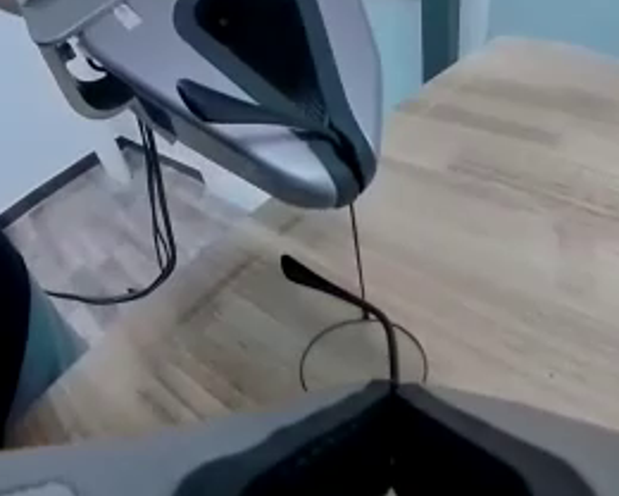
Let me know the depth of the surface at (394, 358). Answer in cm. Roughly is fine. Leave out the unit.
16
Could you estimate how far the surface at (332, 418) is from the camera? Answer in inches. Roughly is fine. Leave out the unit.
3
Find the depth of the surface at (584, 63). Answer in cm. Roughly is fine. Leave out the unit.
36
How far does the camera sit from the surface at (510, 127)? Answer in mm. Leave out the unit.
272
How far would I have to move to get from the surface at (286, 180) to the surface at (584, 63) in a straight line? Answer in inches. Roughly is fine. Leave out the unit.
20
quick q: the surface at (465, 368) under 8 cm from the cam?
No
